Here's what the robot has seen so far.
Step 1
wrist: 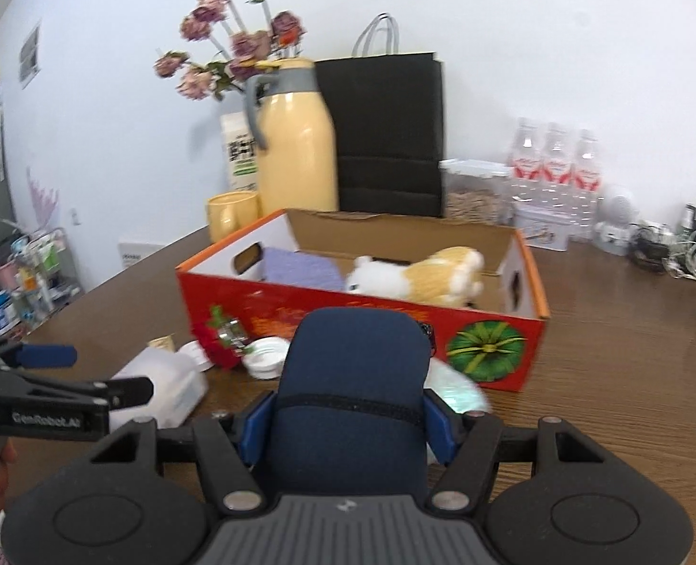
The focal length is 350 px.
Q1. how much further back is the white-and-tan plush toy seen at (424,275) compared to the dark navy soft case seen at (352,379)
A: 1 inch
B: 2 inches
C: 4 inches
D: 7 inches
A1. D

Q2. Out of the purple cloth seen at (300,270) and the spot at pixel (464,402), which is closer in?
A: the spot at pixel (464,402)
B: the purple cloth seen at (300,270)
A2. A

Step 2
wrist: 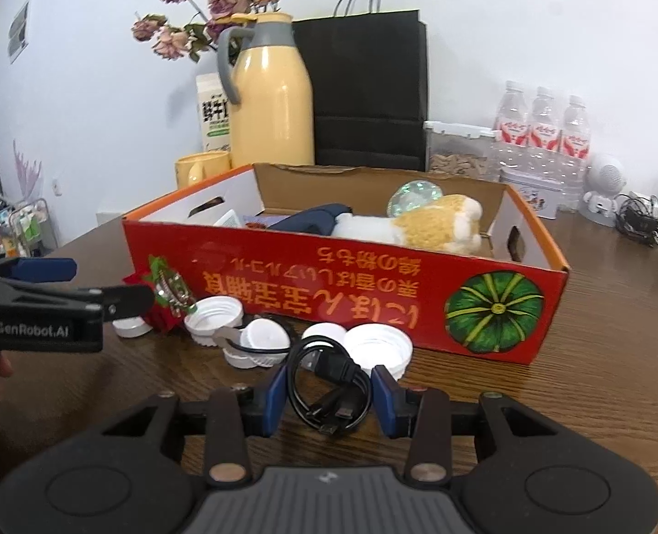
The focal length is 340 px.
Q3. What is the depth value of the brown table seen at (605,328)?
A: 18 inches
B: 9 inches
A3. B

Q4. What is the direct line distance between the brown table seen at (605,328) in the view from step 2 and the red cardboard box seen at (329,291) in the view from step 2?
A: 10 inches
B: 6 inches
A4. A

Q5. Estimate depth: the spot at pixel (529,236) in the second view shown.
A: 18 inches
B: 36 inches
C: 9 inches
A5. C

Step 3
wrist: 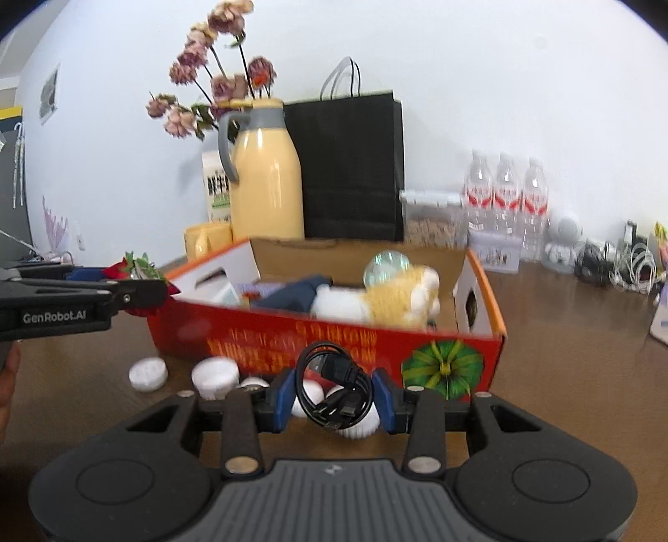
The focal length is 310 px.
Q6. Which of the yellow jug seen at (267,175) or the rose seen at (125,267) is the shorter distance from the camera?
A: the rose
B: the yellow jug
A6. A

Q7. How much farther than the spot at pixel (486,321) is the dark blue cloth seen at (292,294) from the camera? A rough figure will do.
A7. 3 inches

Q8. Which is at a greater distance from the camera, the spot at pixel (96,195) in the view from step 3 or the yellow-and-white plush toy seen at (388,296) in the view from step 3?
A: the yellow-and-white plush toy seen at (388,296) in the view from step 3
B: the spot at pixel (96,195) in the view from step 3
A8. B

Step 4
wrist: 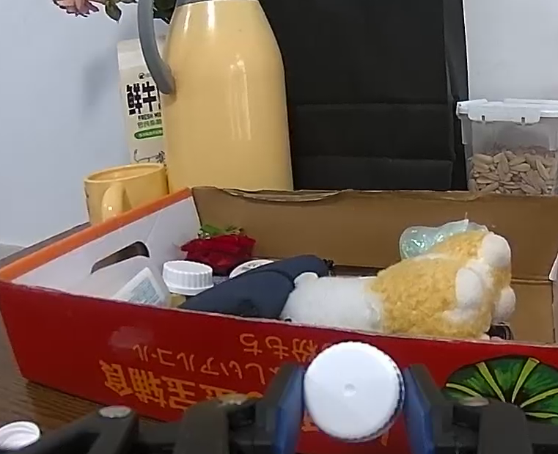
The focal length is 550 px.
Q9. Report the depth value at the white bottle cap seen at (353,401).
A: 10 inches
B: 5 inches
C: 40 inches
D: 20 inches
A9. B

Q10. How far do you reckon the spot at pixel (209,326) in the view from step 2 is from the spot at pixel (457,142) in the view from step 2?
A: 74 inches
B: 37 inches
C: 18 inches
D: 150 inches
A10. C

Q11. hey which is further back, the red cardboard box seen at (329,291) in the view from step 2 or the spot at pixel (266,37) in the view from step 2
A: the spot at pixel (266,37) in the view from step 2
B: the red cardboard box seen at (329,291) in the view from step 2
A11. A

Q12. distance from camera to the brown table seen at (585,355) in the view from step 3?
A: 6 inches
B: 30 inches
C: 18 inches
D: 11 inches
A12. D

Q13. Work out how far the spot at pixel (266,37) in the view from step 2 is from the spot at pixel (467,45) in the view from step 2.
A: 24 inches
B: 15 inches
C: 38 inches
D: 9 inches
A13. B

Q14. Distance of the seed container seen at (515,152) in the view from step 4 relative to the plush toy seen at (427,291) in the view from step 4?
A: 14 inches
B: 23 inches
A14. A

